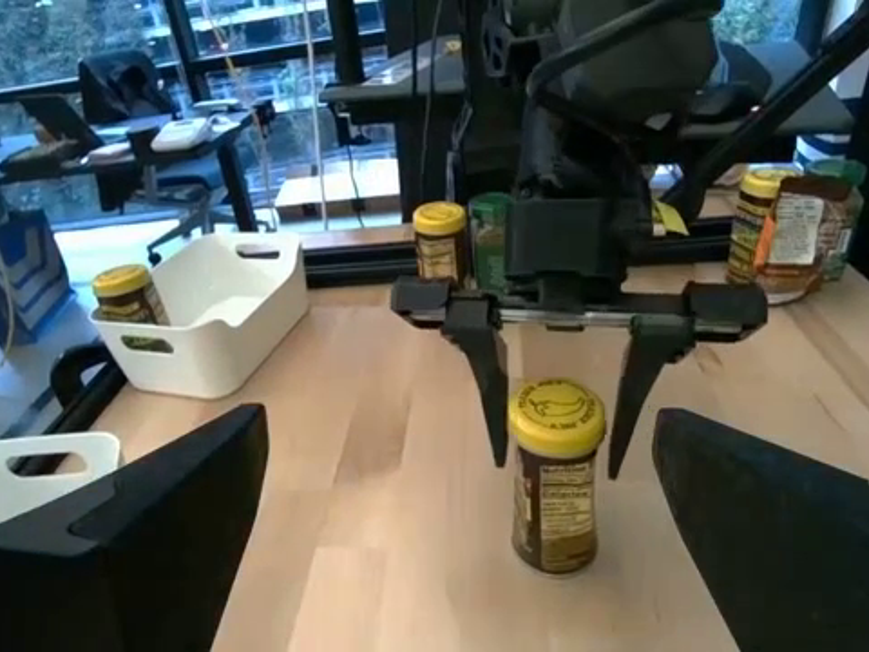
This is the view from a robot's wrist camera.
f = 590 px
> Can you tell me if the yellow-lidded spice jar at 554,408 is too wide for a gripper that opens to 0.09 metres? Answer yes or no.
no
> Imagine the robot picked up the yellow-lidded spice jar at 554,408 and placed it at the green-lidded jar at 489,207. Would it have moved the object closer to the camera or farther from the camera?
farther
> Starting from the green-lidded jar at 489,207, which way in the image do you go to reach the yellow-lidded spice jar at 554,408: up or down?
down
